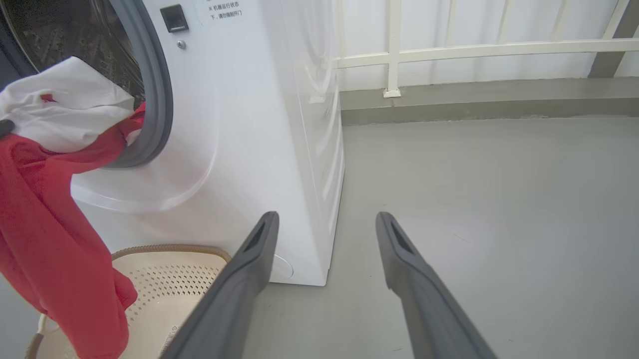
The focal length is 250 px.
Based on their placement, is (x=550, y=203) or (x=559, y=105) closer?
(x=550, y=203)

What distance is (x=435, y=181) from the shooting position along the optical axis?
65.8cm

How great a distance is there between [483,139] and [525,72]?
0.49 meters

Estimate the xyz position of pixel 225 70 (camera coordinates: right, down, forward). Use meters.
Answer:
(-0.088, -0.102, 0.232)

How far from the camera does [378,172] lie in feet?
2.38

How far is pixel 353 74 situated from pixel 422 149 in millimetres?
441

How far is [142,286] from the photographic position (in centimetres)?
46.6

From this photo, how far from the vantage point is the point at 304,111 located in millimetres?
307

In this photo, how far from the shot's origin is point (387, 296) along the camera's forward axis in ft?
1.41

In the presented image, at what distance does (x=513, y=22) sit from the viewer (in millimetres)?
858

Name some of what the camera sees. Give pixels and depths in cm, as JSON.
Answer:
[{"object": "washing machine", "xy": [259, 124], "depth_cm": 26.1}]

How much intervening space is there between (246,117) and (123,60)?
54.6cm

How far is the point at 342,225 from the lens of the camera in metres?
0.58

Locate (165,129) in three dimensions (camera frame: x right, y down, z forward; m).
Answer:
(-0.194, -0.061, 0.309)

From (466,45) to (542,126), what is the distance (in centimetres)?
40.1

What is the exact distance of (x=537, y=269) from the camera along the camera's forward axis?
1.387ft

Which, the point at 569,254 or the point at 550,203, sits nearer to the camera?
the point at 569,254

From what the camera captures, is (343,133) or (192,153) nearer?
(192,153)
